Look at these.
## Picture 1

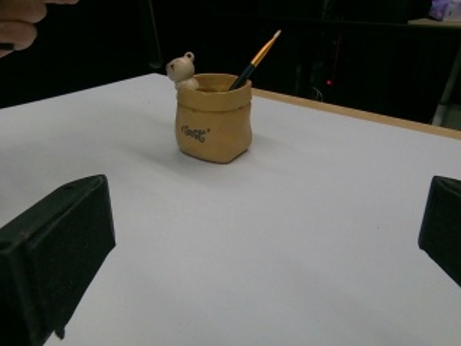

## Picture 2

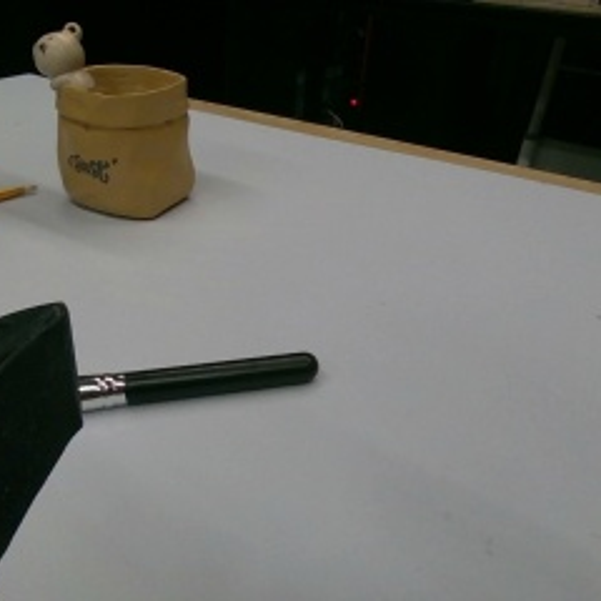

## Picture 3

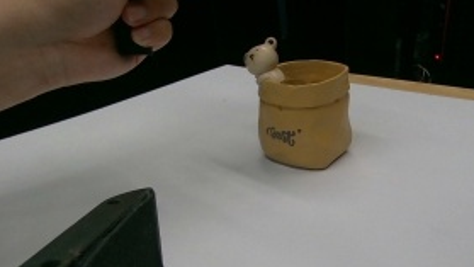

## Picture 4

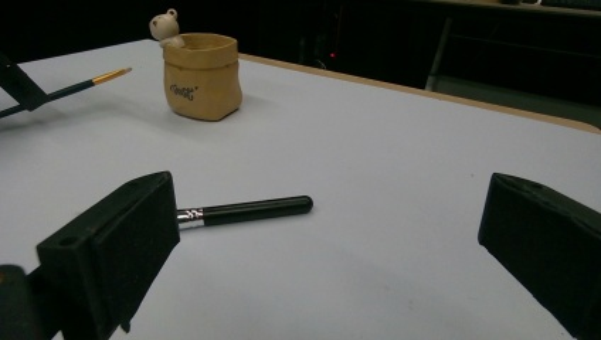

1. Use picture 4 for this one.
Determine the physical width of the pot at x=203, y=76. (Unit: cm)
7.8 cm
